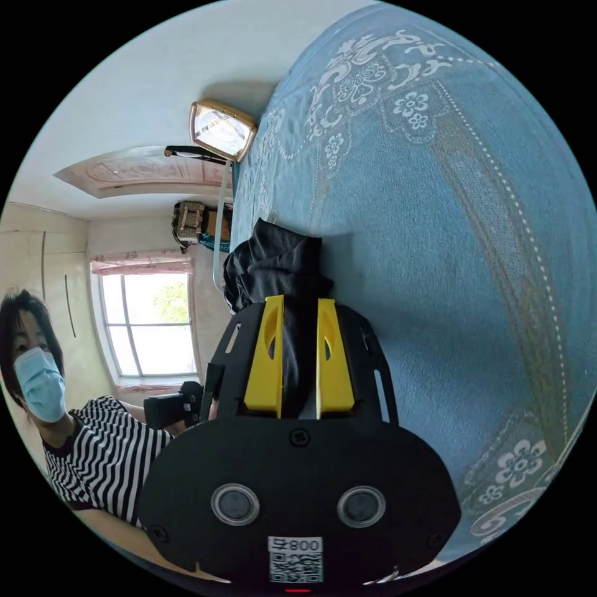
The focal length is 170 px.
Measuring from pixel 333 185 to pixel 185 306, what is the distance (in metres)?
3.653

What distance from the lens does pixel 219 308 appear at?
315.9 centimetres

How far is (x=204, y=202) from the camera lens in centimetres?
189.4

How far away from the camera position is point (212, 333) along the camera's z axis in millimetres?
3269

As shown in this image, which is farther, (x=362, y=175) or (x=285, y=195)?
(x=285, y=195)

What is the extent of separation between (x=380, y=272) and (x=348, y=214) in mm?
72

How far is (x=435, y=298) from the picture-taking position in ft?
0.300

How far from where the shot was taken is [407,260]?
0.109 m

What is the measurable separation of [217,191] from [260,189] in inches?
71.58

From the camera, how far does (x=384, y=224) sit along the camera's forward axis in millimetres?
123

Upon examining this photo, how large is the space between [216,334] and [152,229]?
2.349 meters

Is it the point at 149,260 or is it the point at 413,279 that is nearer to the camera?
the point at 413,279

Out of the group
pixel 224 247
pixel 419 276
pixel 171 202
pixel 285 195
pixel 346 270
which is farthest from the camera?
pixel 224 247

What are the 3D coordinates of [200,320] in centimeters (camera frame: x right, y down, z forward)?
(-197.5, 33.0, 307.8)

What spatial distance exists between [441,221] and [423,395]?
11.6 cm

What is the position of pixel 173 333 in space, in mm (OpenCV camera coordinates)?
(-2676, 624, 3036)

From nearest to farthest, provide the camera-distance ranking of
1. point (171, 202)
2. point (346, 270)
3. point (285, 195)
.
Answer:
point (346, 270)
point (285, 195)
point (171, 202)

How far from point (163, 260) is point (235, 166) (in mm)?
2459

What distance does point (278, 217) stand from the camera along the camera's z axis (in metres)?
0.334

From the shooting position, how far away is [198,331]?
313.6 cm

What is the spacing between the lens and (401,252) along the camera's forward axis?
0.112 metres

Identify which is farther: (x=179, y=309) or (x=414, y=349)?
(x=179, y=309)

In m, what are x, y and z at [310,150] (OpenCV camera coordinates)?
(0.014, -0.244, 0.214)
